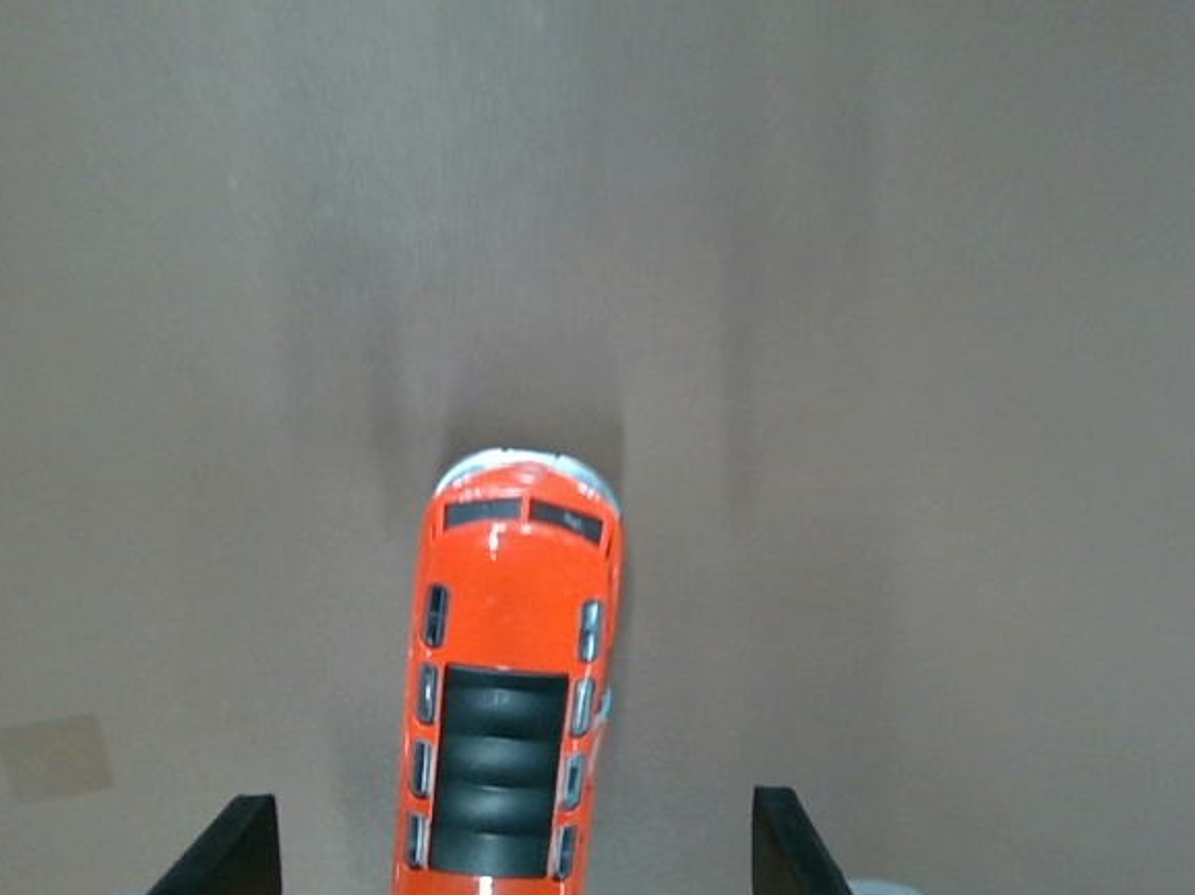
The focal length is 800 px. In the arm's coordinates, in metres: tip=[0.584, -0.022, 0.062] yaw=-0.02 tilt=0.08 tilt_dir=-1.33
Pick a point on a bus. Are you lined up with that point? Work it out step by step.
Bus: pixel (507, 724)
Spot straight below the gripper: (522, 786)
Offset right in the picture ≈ -0.003 m
Offset up in the picture ≈ 0.014 m
Picture right, in the arm's axes = (cos(yaw), sin(yaw)) = (cos(-0.02), sin(-0.02)) = (1.000, -0.020)
Picture up, in the arm's axes = (-sin(yaw), cos(yaw)) = (0.020, 1.000)
Move = offset right * picture right + offset up * picture up = -0.003 * (1.000, -0.020) + 0.014 * (0.020, 1.000) = (-0.003, 0.014) m
New position = tip + move = (0.584, -0.022) + (-0.003, 0.014) = (0.581, -0.008) m
Length of the move = sqrt((-0.003)^2 + 0.014^2) = 0.014 m
Lined up (within 0.02 m)? 0.014 < 0.02, so yes
